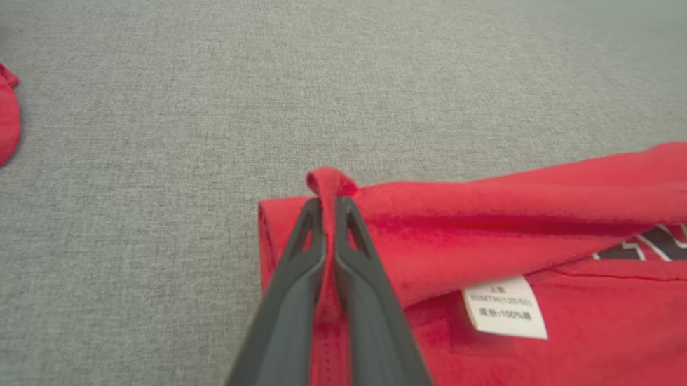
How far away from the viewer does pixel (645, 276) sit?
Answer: about 6.2 inches
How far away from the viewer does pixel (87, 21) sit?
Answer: about 7.9 inches
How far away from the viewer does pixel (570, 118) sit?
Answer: about 8.6 inches
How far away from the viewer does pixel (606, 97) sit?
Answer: about 9.6 inches
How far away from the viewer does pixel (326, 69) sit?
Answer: about 8.1 inches
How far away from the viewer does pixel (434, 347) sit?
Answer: about 4.8 inches
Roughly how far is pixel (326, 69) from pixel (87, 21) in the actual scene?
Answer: about 6.2 inches
